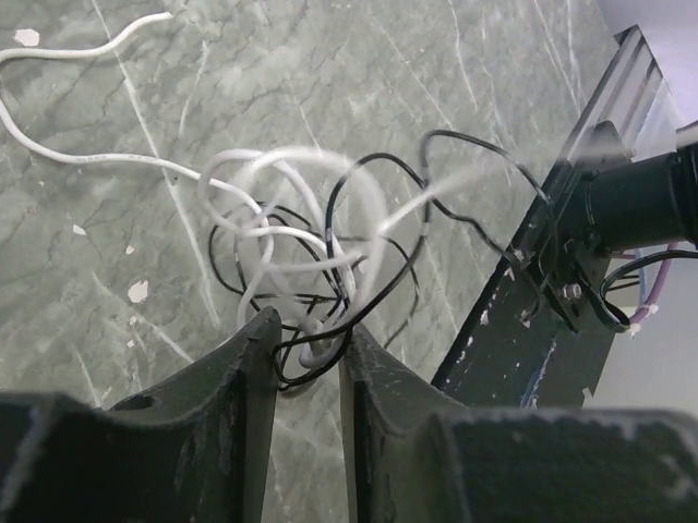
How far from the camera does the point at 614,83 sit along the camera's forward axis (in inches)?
18.19

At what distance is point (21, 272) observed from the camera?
0.144 metres

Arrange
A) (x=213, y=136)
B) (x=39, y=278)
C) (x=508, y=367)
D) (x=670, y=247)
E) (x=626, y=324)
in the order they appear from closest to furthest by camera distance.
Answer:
(x=39, y=278), (x=213, y=136), (x=508, y=367), (x=670, y=247), (x=626, y=324)

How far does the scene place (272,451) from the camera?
0.612ft

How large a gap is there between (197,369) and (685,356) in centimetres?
51.9

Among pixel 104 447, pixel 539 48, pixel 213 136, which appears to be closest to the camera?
pixel 104 447

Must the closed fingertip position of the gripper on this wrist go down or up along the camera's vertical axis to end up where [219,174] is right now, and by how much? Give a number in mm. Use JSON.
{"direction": "up", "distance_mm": 54}

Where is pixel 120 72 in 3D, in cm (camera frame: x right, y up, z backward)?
(-8.6, 7.1, -17.3)

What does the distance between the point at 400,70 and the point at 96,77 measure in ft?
0.547

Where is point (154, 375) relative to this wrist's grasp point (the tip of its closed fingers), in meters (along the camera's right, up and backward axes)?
(-0.056, -0.022, -0.015)

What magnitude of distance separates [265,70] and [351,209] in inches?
3.00

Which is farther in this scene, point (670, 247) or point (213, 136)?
point (670, 247)

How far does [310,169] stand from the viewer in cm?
22.1

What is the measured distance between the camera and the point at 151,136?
17.6 cm

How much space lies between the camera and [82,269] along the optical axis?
0.155 m

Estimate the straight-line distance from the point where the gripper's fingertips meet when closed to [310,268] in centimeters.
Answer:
5.9

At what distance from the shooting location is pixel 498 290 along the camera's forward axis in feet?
0.969

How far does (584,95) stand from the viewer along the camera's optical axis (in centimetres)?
42.0

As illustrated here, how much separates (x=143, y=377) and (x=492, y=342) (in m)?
0.199

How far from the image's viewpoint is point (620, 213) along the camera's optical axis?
0.336m

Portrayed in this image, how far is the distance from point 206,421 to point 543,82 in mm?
391

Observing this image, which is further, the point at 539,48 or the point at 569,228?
the point at 539,48

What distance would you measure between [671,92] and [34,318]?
659 millimetres

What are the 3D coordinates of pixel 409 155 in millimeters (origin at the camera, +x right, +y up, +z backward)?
(33, 59, -265)

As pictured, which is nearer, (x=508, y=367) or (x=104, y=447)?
(x=104, y=447)

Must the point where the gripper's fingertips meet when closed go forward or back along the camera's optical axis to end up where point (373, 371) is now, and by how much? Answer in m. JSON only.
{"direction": "back", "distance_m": 0.053}

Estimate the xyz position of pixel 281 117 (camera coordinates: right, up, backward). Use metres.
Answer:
(-0.031, 0.066, -0.216)
